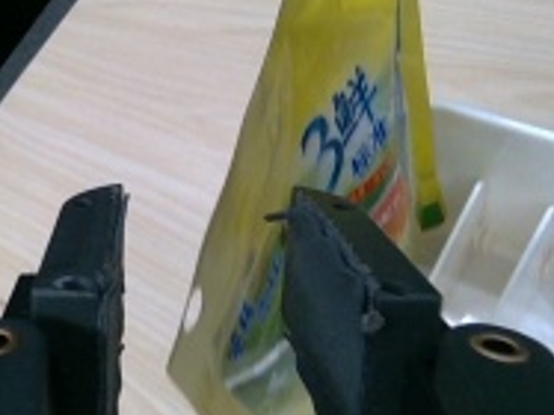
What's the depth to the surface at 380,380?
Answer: 8 centimetres
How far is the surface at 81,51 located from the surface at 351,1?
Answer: 35 centimetres
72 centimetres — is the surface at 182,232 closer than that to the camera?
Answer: Yes
